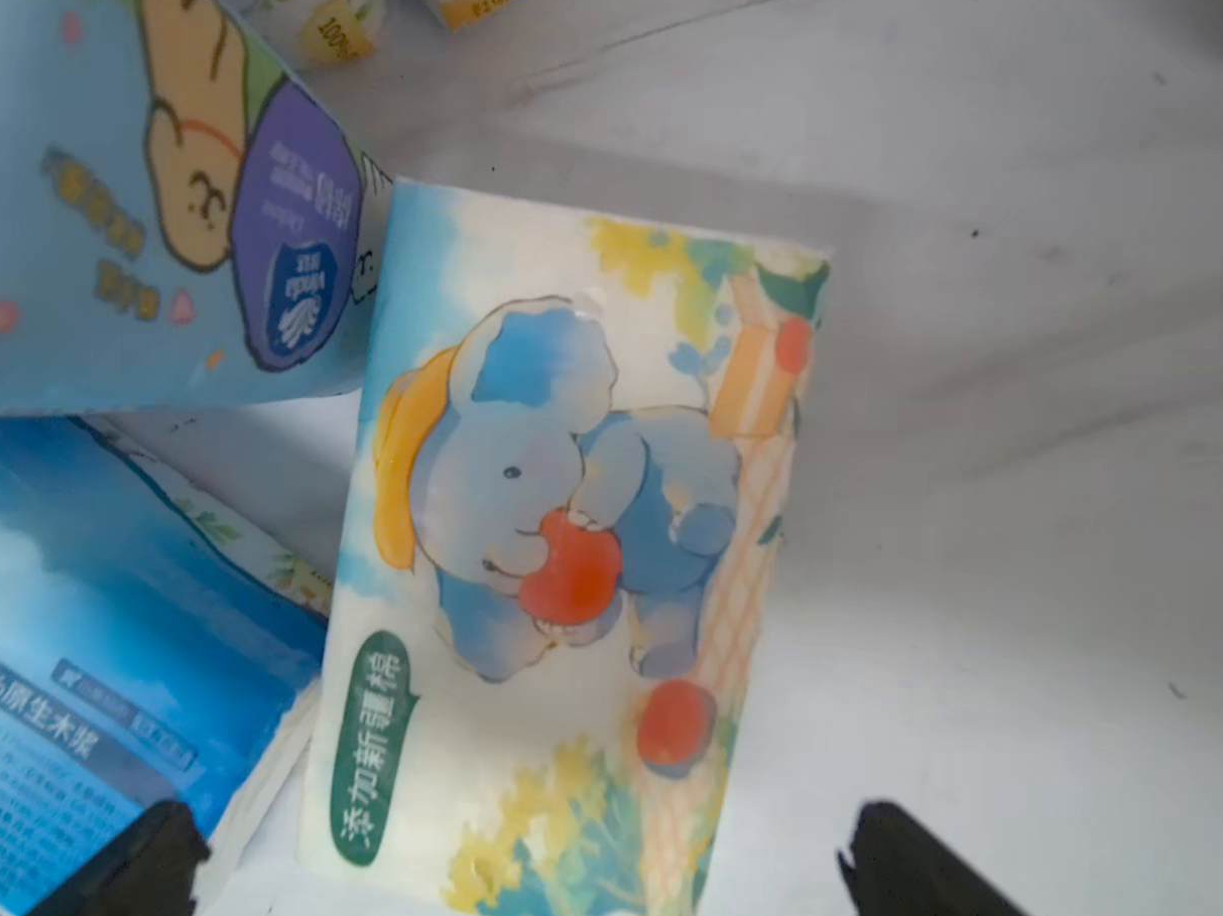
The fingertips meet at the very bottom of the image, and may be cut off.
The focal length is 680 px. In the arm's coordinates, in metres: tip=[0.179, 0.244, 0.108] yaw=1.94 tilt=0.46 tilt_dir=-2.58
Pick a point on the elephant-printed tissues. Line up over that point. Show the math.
Elephant-printed tissues: pixel (570, 564)
Where the gripper would land: (542, 734)
Offset right in the picture ≈ 0.006 m
Offset up in the picture ≈ 0.032 m
Picture right, in the arm's axes = (cos(yaw), sin(yaw)) = (cos(1.94), sin(1.94)) = (-0.361, 0.933)
Picture up, in the arm's axes = (-sin(yaw), cos(yaw)) = (-0.933, -0.361)
Move = offset right × picture right + offset up × picture up = 0.006 × (-0.361, 0.933) + 0.032 × (-0.933, -0.361) = (-0.032, -0.006) m
Target = tip + move = (0.179, 0.244) + (-0.032, -0.006) = (0.147, 0.238) m
Length of the move = √((-0.032)² + (-0.006)²) = 0.033 m
Lined up to begin with (within 0.02 m)? 0.033 ≥ 0.02, so no
